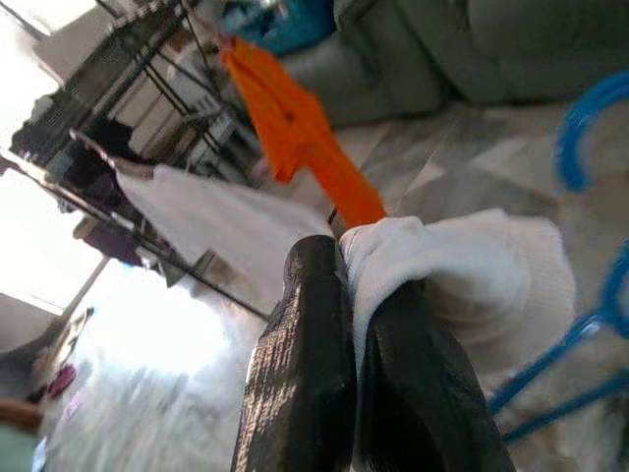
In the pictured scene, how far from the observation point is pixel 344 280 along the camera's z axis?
71mm

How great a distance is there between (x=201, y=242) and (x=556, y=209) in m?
0.827

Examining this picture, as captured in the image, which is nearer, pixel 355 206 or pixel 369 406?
pixel 369 406

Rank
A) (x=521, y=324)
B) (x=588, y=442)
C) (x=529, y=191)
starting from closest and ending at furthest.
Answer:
(x=521, y=324)
(x=588, y=442)
(x=529, y=191)

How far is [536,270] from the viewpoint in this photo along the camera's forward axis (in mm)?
84

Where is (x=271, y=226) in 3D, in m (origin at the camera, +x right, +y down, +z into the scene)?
(-0.088, -0.018, 0.742)

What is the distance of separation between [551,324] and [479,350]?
0.055 ft

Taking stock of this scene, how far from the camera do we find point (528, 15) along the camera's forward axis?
0.871m

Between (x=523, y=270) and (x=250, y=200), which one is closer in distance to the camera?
(x=523, y=270)

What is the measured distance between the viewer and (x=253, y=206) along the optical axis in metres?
0.737

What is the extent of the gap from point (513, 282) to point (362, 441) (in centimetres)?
4.2

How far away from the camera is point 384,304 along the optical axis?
65 mm

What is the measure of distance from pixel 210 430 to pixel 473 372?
1.378m

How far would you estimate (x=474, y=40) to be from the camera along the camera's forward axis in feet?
3.332

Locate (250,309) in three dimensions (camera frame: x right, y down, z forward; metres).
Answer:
(-0.221, 0.234, 1.274)

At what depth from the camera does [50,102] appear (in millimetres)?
1069

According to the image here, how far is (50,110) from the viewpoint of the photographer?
1.073 meters
